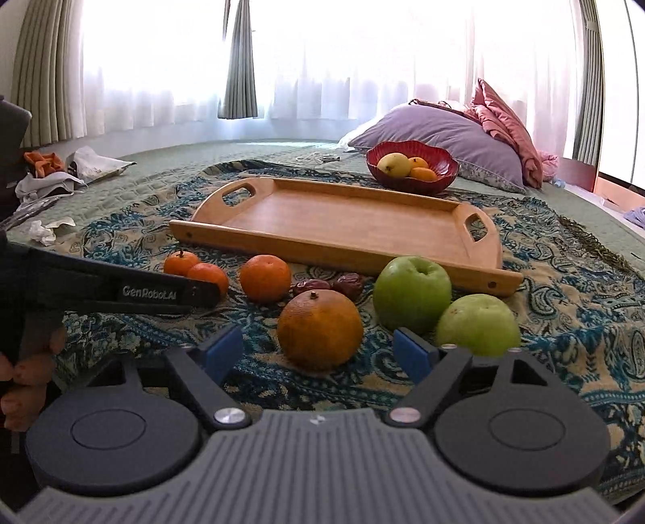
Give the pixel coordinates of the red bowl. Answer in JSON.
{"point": [444, 161]}

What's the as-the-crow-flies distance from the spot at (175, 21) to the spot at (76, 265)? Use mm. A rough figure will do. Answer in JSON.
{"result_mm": 1713}

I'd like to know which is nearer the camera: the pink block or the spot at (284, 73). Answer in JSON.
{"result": null}

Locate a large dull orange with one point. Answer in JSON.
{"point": [321, 329]}

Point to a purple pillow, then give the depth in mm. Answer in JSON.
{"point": [435, 133], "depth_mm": 934}

